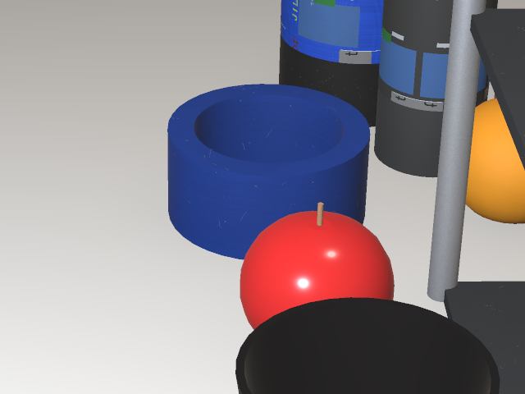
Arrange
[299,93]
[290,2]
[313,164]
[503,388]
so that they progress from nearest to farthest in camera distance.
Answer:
[503,388], [313,164], [299,93], [290,2]

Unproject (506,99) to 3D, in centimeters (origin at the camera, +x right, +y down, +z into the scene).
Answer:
(9.3, -3.7, 58.6)

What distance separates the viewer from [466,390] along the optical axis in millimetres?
550

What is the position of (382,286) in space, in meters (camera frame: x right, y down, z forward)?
(0.052, 0.038, 0.662)

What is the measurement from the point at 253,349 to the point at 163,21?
0.504 metres

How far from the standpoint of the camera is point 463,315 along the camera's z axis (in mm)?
708

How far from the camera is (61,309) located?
2.356 ft

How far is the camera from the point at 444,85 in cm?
81.0

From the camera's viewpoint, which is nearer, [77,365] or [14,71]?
[77,365]

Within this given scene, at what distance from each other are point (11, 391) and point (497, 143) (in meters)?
0.268

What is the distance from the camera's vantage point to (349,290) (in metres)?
0.651

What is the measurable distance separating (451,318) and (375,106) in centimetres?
20.5

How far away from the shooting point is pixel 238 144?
0.823 metres

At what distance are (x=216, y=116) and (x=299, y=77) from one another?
0.320ft

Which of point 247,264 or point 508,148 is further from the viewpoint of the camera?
point 508,148

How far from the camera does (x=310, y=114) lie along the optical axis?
81.0 cm

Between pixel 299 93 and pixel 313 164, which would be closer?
pixel 313 164

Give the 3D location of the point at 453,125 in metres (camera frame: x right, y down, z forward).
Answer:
(0.085, -0.032, 0.685)

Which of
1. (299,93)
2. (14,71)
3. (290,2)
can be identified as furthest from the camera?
(14,71)

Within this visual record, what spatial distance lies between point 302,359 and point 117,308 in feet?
0.567

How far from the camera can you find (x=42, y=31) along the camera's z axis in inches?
39.20

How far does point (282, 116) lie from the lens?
817 mm

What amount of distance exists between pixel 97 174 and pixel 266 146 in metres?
0.092
